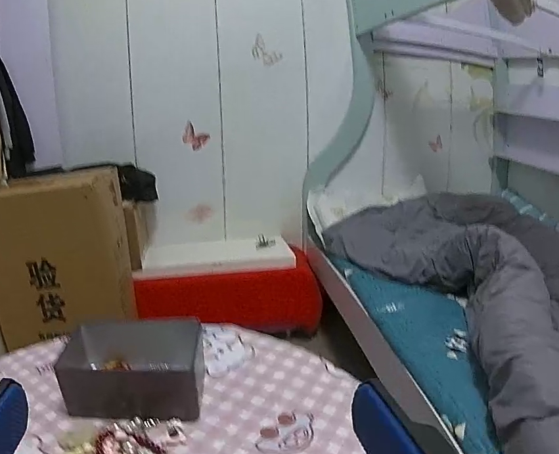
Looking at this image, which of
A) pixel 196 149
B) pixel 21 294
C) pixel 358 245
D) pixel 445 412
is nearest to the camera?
pixel 445 412

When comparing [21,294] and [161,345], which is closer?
[161,345]

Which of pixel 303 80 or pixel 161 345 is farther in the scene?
pixel 303 80

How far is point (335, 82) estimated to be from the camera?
182.4 centimetres

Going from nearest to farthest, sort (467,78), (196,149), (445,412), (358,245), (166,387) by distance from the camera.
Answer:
1. (166,387)
2. (445,412)
3. (358,245)
4. (196,149)
5. (467,78)

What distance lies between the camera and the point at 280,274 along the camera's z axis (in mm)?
1631

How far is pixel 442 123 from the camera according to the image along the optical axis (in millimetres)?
1970

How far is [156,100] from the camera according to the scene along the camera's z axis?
169.1cm

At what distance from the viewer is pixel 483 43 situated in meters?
1.856

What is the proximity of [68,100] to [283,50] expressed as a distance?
996 millimetres

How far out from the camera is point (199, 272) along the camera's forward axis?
5.297 feet

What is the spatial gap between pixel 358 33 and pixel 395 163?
65.4cm

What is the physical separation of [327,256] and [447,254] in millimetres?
539

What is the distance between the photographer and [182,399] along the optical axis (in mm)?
352

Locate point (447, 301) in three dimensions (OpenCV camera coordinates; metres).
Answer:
(0.550, 0.220, 1.220)

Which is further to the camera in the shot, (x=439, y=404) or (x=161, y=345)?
(x=439, y=404)

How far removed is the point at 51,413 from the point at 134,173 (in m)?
1.278

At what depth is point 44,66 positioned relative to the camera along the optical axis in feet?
4.788

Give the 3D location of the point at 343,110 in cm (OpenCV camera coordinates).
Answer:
(31.7, -55.1, 186.6)

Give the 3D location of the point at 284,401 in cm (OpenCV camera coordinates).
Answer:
(1.0, 17.9, 39.7)

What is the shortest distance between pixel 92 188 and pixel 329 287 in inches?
38.79

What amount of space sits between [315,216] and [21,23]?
5.217 feet

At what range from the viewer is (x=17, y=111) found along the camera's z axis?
137.5 centimetres
